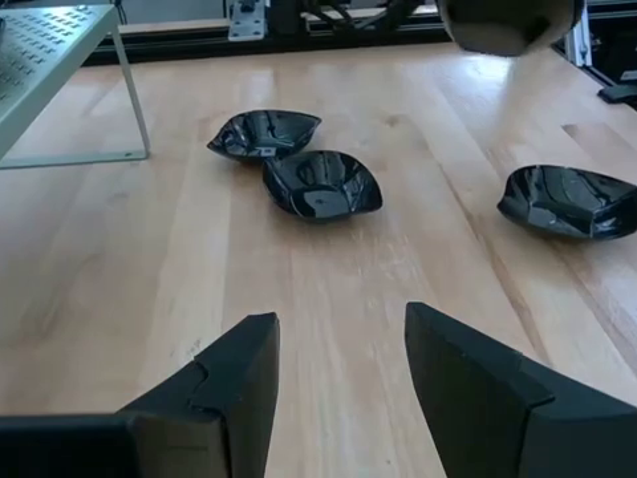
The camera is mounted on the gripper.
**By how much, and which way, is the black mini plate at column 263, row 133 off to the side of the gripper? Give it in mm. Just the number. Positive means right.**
-44

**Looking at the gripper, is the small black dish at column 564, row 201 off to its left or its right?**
right

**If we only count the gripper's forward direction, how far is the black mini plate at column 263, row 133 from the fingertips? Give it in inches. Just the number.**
12.4

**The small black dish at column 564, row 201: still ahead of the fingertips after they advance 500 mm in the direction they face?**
Nope

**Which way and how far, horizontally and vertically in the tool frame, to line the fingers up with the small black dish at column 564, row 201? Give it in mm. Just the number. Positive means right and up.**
(183, -21)

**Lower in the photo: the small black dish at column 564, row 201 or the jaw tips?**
The jaw tips

